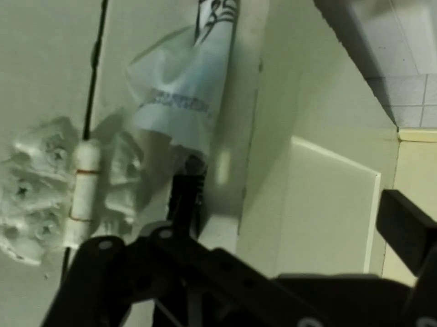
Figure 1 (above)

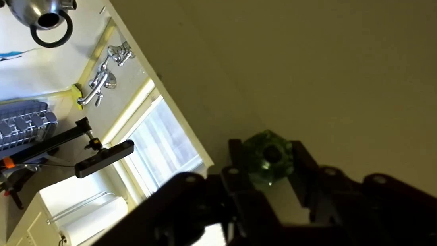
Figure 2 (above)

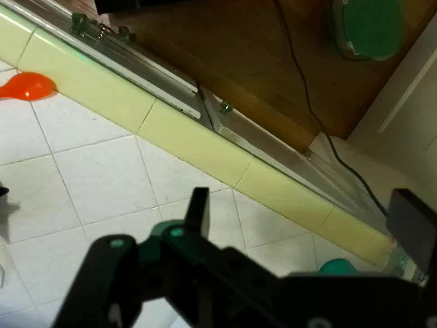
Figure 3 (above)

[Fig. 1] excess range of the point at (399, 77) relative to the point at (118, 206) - 14.4 inches
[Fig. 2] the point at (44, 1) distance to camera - 36.0 inches
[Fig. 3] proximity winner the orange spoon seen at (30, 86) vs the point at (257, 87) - the orange spoon seen at (30, 86)
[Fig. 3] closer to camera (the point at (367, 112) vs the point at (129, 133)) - the point at (129, 133)
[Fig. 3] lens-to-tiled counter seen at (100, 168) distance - 17.8 inches
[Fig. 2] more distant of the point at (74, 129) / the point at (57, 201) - the point at (57, 201)
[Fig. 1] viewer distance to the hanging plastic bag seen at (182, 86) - 5.9 inches
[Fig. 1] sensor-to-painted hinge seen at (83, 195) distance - 4.9 inches
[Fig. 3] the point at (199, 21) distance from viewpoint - 47.5 inches
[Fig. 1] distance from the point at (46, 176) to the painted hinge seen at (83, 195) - 0.6 inches
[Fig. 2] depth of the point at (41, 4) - 36.0 inches
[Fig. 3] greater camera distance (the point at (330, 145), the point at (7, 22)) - the point at (330, 145)
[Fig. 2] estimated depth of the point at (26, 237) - 53.9 inches
